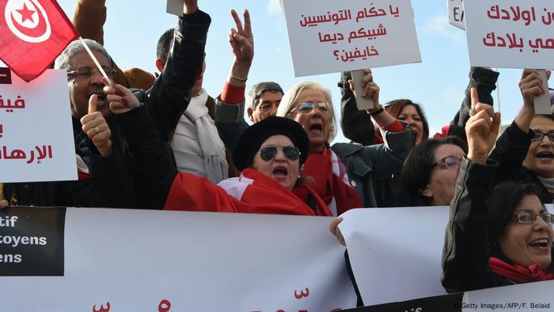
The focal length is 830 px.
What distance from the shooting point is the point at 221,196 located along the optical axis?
3814 mm

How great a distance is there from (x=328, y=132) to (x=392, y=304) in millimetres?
1764

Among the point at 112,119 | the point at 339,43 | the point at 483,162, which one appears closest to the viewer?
the point at 483,162

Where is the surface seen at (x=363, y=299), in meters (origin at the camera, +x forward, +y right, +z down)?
(3.53, 0.37, 0.61)

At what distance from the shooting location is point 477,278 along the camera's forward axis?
3334mm

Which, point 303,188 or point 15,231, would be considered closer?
point 15,231

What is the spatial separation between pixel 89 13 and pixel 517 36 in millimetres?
2646

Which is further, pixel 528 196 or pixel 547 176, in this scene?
pixel 547 176

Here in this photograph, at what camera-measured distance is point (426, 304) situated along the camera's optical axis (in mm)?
3424

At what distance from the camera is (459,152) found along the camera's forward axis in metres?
4.21

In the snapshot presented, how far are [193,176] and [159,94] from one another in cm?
50

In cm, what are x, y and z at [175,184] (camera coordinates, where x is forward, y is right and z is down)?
(374, -46, 13)

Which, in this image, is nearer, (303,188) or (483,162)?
(483,162)

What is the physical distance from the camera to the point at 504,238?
370cm

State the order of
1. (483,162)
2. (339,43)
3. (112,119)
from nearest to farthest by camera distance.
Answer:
(483,162)
(112,119)
(339,43)

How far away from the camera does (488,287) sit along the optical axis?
3.45 m

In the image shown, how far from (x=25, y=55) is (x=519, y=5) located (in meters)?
2.56

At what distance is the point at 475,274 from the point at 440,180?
93 centimetres

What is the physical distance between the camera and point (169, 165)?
147 inches

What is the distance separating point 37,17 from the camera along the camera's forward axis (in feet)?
12.0

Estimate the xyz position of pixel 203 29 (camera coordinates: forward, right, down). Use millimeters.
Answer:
(4039, -355, -612)

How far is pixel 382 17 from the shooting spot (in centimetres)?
468

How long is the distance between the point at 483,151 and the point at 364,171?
1.56 metres
